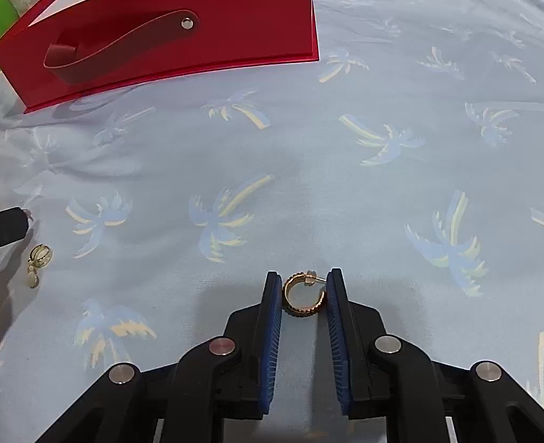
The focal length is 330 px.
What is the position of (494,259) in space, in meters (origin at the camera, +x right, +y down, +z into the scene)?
(0.099, 0.018, 0.124)

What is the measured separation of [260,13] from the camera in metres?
0.209

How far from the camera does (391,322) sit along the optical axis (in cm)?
11.7

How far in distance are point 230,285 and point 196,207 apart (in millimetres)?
48

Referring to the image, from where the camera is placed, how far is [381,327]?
85 mm

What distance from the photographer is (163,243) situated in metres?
0.153

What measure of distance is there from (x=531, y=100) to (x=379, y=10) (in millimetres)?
197

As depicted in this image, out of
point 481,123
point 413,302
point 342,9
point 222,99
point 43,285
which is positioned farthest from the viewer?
point 342,9

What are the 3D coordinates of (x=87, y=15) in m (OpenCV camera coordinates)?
(-0.156, -0.161, 0.199)

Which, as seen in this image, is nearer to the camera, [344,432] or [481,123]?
[344,432]

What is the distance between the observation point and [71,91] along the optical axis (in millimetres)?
268

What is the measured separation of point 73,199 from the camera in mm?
181

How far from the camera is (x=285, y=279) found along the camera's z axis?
0.135 m

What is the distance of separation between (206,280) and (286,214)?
1.87 inches

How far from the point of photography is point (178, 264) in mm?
145

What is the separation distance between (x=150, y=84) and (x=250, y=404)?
26.2 centimetres

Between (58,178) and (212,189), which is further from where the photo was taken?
(58,178)

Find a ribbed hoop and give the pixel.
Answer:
(305, 294)
